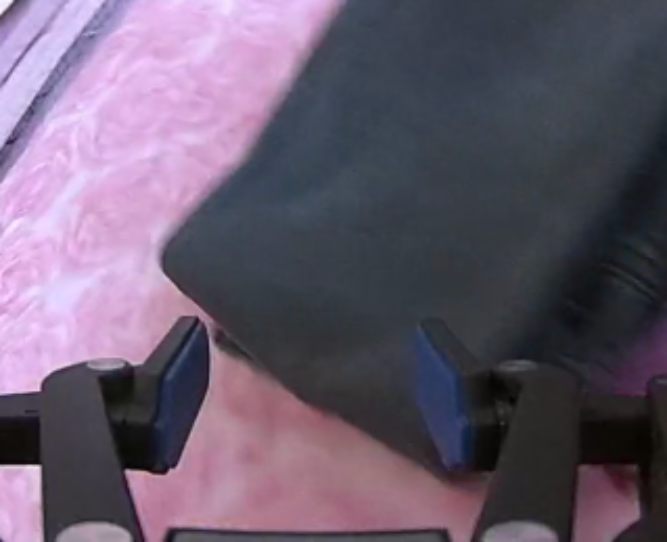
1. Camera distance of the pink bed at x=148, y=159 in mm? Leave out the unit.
545
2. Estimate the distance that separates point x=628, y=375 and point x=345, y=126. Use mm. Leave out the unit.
169
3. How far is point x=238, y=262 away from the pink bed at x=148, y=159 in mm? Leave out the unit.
273
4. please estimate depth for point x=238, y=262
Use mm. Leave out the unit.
306
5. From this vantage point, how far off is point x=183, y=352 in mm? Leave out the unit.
115
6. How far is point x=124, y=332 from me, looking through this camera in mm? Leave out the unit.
436
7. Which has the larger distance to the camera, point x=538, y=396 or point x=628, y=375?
point x=628, y=375
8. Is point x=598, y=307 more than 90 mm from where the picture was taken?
Yes.
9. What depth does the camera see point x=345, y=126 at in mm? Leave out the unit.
325
